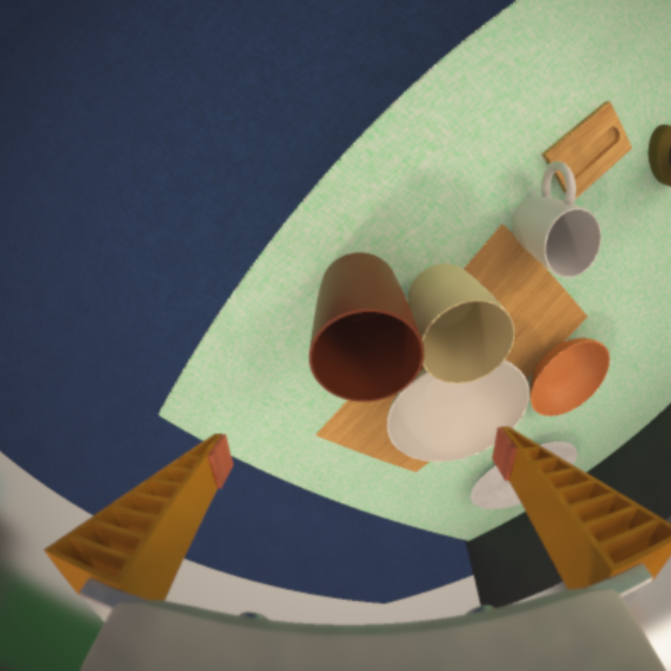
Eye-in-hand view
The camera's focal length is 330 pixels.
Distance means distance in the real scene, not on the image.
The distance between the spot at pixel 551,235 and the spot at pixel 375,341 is 25 cm.
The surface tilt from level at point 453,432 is 37°.
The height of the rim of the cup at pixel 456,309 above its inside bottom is 10 cm.
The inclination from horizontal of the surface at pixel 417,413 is 31°.
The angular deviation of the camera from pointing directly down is 33°.
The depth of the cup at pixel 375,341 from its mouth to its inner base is 13 cm.
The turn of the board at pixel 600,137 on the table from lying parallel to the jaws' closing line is 44°.
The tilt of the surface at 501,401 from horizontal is 39°.
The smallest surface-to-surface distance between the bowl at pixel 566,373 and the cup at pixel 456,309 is 12 cm.
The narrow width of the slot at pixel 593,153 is 2 cm.
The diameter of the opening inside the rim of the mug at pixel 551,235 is 7 cm.
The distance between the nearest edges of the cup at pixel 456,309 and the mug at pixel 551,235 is 6 cm.
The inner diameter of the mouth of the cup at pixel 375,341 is 9 cm.
